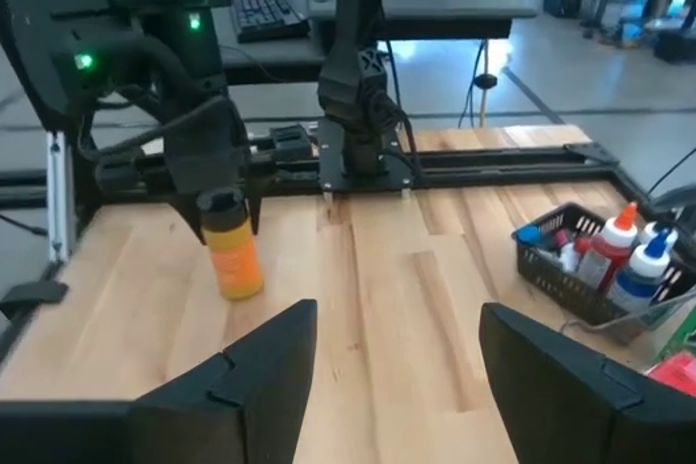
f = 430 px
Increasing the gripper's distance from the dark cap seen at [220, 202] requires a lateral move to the right.
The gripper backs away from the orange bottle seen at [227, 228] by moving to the right.
